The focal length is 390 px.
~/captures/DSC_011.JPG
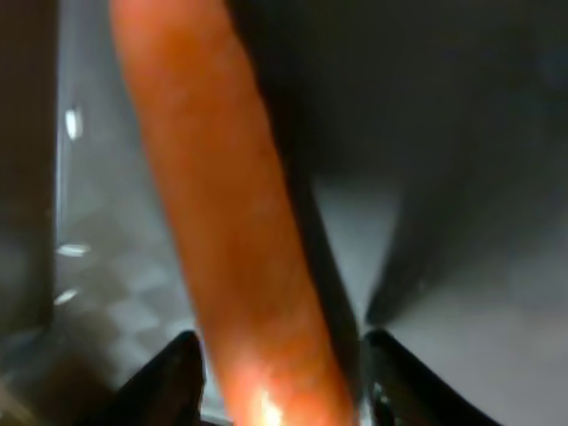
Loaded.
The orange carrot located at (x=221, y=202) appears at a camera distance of 6.8 cm.
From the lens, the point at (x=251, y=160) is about 6.8 cm away.
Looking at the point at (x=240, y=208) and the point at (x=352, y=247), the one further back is the point at (x=352, y=247).
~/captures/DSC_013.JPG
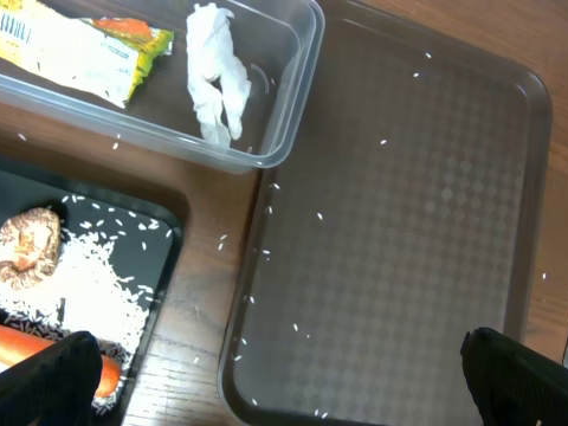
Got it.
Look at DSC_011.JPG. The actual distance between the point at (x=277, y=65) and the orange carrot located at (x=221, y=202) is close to 2.6 cm.
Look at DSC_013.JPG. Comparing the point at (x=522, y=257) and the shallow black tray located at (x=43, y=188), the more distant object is the point at (x=522, y=257).
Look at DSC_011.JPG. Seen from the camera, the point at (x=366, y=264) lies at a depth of 9.3 cm.
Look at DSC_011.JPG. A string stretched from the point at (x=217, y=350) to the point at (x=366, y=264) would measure 4.0 cm.
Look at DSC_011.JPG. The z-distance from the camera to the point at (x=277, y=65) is 6.9 cm.
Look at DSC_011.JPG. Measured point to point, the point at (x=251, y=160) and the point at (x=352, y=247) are 3.6 cm apart.
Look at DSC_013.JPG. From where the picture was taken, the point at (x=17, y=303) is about 30.3 cm away.
